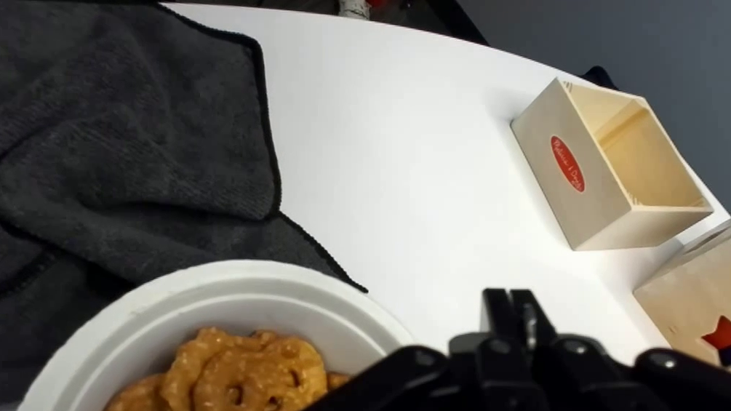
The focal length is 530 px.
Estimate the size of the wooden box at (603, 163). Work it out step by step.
True span ≈ 17.0 cm
Edge pixels: (554, 80), (651, 246)
Apparent span = sqrt((651 - 554)^2 + (246 - 80)^2) = 192 px
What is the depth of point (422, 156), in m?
0.39
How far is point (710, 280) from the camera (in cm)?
39.9
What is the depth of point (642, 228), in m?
0.44
